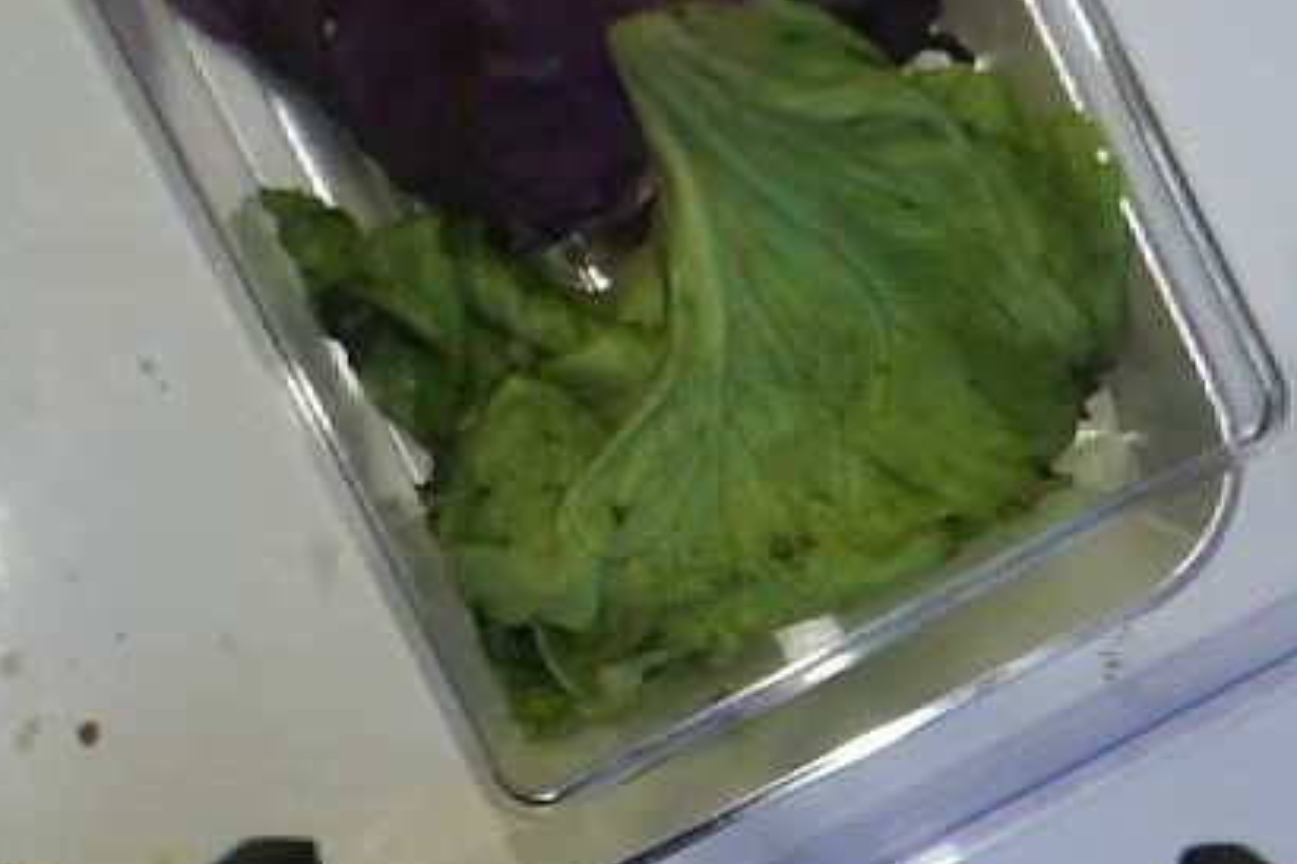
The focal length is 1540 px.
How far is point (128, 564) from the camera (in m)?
0.265
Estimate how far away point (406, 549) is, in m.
0.269
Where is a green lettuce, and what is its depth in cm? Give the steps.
Position in the image: (830, 378)
Edge pixels: (438, 459), (1100, 137)
Size in the image = √((1100 - 438)² + (459 - 137)²) = 736 px
True size ≈ 11.9 cm
Distance from the camera = focal length × true size / size in the image = 1540 × 11.9 / 736 = 24.9 cm
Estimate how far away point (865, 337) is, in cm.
25.5
